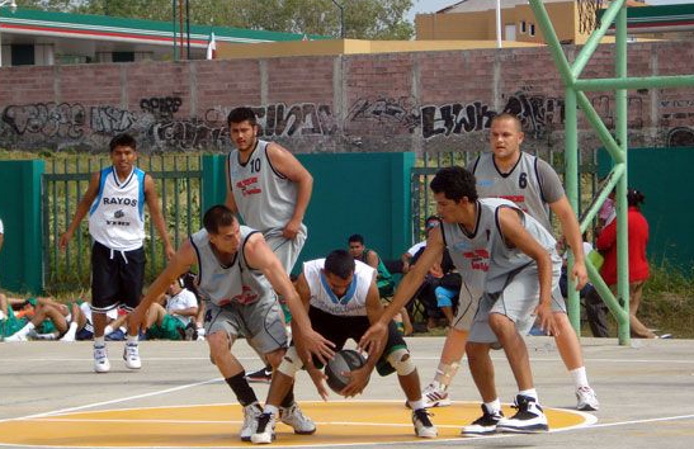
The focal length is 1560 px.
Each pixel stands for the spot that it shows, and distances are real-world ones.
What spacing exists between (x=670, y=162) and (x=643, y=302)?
1.79 meters

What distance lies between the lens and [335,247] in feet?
70.0

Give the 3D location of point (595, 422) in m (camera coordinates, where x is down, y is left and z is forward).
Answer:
(1.22, -1.52, 9.57)

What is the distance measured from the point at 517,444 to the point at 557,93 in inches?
956

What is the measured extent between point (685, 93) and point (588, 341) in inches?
652

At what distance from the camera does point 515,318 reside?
907 cm

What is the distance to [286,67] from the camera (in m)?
35.2

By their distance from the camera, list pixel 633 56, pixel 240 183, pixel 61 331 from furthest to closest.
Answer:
1. pixel 633 56
2. pixel 61 331
3. pixel 240 183

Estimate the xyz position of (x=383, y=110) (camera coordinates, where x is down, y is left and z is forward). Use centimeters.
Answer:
(-250, -81, 3433)

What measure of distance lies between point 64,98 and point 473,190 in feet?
96.0

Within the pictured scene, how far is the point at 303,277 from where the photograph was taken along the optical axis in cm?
946

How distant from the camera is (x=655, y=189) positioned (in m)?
19.7

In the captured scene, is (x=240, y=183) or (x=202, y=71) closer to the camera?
(x=240, y=183)

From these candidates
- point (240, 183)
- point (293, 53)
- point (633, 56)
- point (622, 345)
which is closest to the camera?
point (240, 183)

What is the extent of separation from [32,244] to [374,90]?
13.1 m

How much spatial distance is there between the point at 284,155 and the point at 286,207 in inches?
16.1

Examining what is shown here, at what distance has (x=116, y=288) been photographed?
13637 mm

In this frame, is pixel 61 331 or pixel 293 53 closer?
pixel 61 331

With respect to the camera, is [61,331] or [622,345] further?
[61,331]

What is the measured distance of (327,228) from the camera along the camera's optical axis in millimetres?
21532

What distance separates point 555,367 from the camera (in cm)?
1337

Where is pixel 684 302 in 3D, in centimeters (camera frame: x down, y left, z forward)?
(96, -415, 1918)

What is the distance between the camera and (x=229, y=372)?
9287 millimetres
